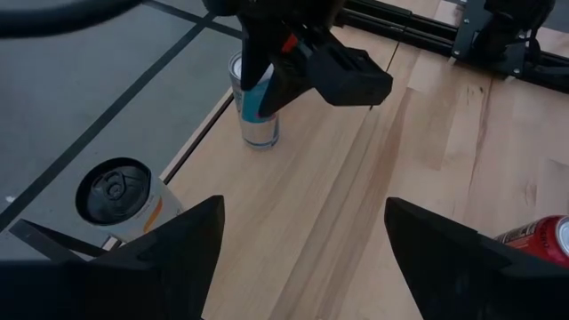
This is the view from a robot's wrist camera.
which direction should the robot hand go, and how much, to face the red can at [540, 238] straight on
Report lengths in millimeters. Right 246 mm and down 115 mm.
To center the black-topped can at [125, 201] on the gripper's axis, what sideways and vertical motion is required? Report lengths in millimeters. Left 126 mm and down 41 mm.
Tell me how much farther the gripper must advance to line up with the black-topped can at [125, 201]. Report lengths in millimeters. 87 mm.
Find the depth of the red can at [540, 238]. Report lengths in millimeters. 288 mm.
